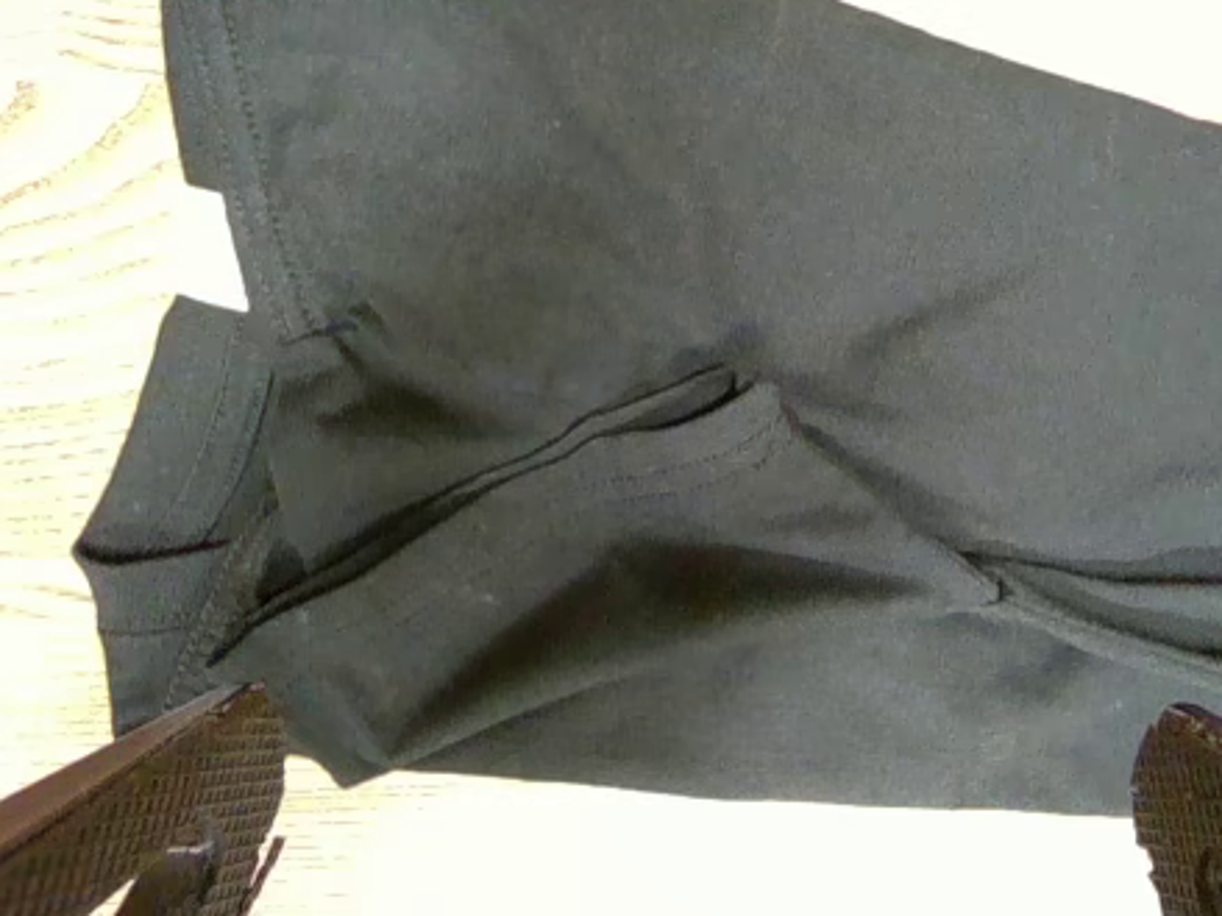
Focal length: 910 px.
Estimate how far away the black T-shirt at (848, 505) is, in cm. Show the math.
Actual size ≈ 21.8 cm
Edges: (835, 801), (872, 17)
Apparent size = √((872 - 835)² + (801 - 17)²) = 785 px
Distance = focal length · actual size / apparent size = 910 · 21.8 / 785 = 25.3 cm
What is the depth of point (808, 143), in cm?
23.3
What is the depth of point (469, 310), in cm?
23.7
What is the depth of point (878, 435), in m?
0.248
